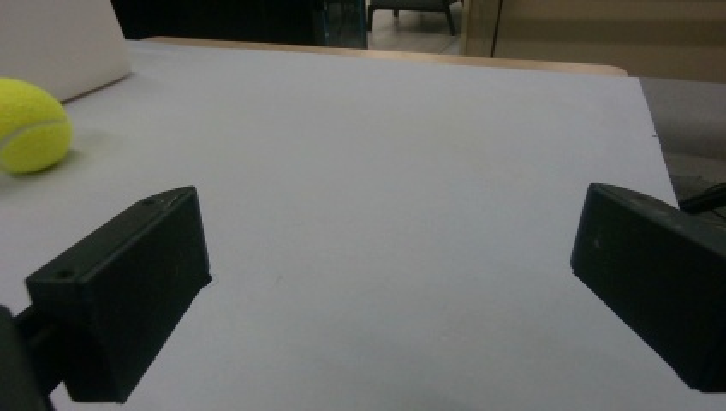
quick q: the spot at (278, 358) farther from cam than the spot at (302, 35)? no
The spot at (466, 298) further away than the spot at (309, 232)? no
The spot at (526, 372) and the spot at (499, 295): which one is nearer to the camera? spot at (526, 372)
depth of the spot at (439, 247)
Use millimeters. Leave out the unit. 186
